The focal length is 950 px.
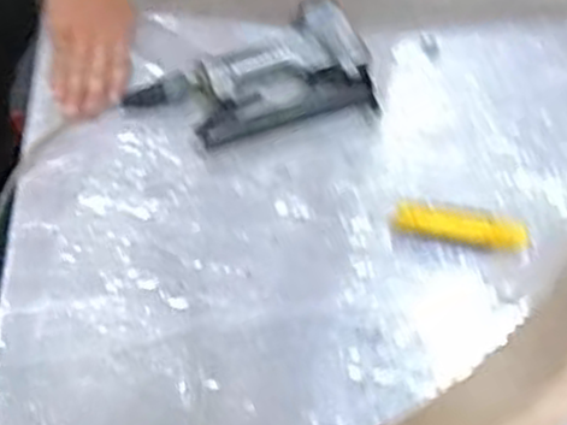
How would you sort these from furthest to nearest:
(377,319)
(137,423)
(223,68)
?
(223,68) → (377,319) → (137,423)

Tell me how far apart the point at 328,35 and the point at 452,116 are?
0.483 feet

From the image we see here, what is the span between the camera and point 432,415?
488mm

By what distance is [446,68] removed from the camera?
1.033 metres

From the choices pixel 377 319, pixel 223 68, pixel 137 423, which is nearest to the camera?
pixel 137 423

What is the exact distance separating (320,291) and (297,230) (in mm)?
68

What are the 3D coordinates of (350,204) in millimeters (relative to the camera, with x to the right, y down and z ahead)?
(60, -8, 919)

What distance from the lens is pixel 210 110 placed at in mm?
951

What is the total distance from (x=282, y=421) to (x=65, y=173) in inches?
12.47

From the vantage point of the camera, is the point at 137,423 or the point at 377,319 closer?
the point at 137,423

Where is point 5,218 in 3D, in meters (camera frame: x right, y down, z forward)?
(-0.267, 0.007, 0.886)

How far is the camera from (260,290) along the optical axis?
0.851m

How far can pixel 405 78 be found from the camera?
101.7 centimetres

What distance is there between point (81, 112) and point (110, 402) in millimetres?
317

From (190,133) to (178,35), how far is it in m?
0.149

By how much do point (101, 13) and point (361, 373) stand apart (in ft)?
1.441

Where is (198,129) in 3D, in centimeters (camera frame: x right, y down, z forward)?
(-8.5, -8.2, 94.1)

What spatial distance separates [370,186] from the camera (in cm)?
93.2

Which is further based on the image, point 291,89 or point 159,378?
point 291,89

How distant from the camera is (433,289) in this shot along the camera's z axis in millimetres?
863

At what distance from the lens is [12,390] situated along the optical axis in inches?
30.37

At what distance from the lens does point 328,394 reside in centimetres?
79.2
